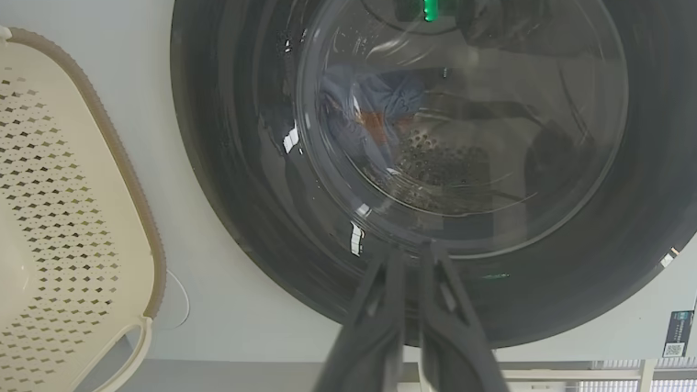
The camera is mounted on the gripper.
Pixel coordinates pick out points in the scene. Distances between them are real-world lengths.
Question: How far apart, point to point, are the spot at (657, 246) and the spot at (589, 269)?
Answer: 7 cm

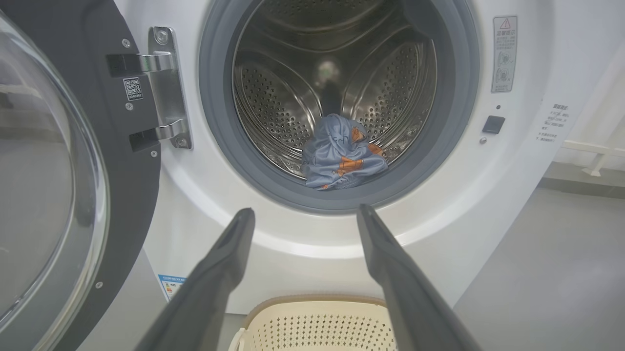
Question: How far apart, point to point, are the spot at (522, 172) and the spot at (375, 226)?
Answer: 35 cm

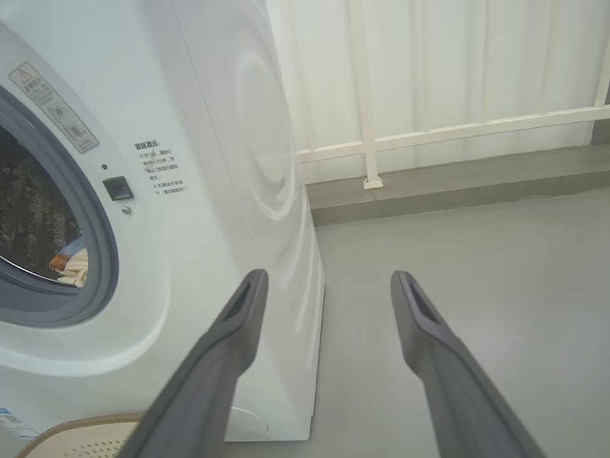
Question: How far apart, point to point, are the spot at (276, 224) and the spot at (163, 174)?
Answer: 21 cm

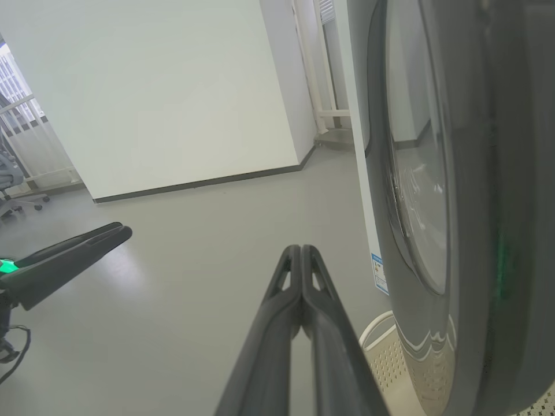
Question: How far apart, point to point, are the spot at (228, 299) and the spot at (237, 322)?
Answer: 13 cm

